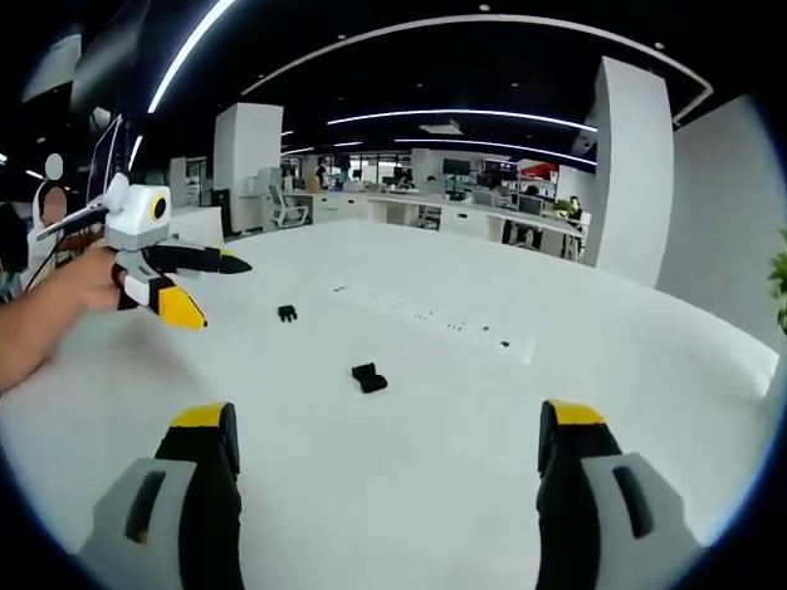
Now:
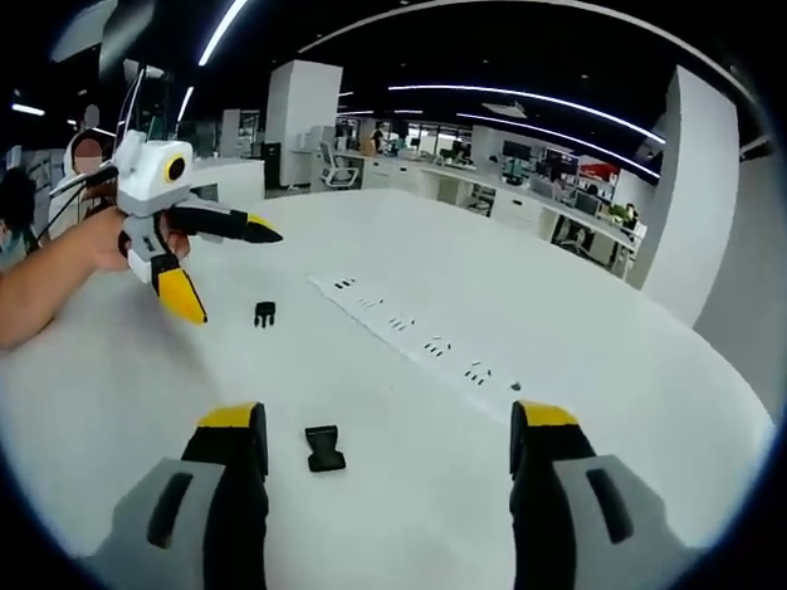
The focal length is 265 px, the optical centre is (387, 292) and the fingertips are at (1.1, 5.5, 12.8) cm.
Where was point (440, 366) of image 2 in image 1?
[436, 326]
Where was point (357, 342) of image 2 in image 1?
[369, 320]
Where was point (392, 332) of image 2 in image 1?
[392, 311]
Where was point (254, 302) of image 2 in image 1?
[274, 308]
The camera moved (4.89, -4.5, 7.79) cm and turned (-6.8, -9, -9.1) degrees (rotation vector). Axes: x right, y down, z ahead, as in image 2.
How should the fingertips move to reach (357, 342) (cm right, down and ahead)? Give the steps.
In image 1: (369, 320)
Lens distortion: small
Without the rotation = (369, 320) rotated by (6.8, 9, 9.1) degrees = (409, 289)
Parallax in y = 289 - 342 = -53 px
Pixels from centre = 289 - 292 = -3 px
Depth = (focal length * move down - pixels from centre * move ahead) / parallax = (265 * (-4.5) - (-3) * 7.79) / (-53) = (-1192.5 - (-23.37)) / (-53) = -1169.13 / (-53) = 22.1 cm
Right of the camera = (x - centre x) * depth / focal length = (357 - 387) * 22.1 / 265 = -2.5 cm
Down from the camera = (y - centre y) * depth / focal length = (342 - 292) * 22.1 / 265 = 4.2 cm
From the fingertips = (right, down, depth) - fingertips = (-2.5, 4.2, 22.1) - (1.1, 5.5, 12.8) = (-3.6, -1.3, 9.3) cm
Between the fingers? no
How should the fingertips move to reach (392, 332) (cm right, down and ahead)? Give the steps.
In image 1: (392, 311)
Lens distortion: small
Without the rotation = (392, 311) rotated by (6.8, 9, 9.1) degrees = (433, 284)
Parallax in y = 284 - 332 = -48 px
Pixels from centre = 284 - 292 = -8 px
Depth = (focal length * move down - pixels from centre * move ahead) / parallax = (265 * (-4.5) - (-8) * 7.79) / (-48) = (-1192.5 - (-62.32)) / (-48) = -1130.18 / (-48) = 23.5 cm
Right of the camera = (x - centre x) * depth / focal length = (392 - 387) * 23.5 / 265 = 0.4 cm
Down from the camera = (y - centre y) * depth / focal length = (332 - 292) * 23.5 / 265 = 3.5 cm
From the fingertips = (right, down, depth) - fingertips = (0.4, 3.5, 23.5) - (1.1, 5.5, 12.8) = (-0.7, -2.0, 10.7) cm
Between the fingers? no
